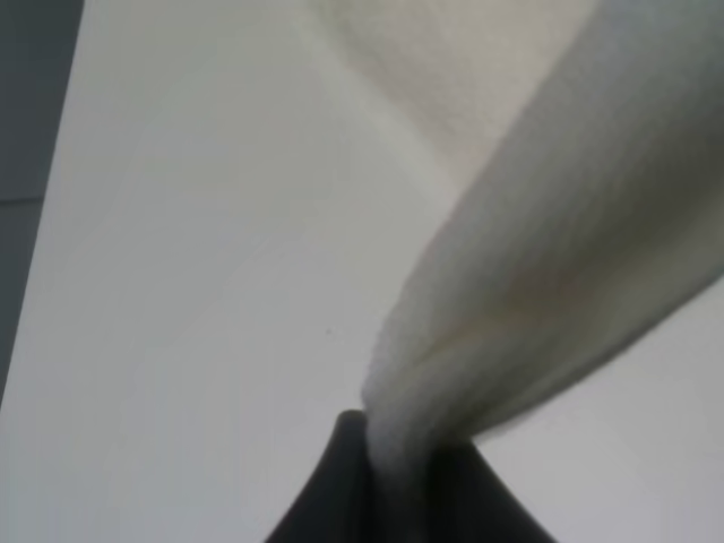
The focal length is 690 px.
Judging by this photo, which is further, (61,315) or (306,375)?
(61,315)

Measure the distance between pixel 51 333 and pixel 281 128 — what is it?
22.0 centimetres

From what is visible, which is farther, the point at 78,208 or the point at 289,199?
the point at 78,208

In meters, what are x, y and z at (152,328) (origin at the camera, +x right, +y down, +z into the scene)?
(-0.114, 0.033, 0.376)

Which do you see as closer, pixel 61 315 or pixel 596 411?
pixel 596 411

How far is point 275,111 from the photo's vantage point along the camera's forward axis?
0.303 meters

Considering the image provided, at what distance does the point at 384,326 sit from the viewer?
296mm

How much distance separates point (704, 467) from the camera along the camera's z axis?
242mm

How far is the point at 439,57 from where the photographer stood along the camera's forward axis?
0.823 feet

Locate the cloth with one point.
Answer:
[543, 284]

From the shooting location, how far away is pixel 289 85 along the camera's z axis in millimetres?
295

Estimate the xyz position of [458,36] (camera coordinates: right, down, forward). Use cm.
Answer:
(3.5, -8.2, 24.6)

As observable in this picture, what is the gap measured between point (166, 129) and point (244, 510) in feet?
0.657

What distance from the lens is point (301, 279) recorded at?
31.6 cm

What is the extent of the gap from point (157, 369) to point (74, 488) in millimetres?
126

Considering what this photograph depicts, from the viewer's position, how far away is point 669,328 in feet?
0.782

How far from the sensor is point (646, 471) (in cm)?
25.2

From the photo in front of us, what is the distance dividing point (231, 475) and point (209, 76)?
0.203 meters
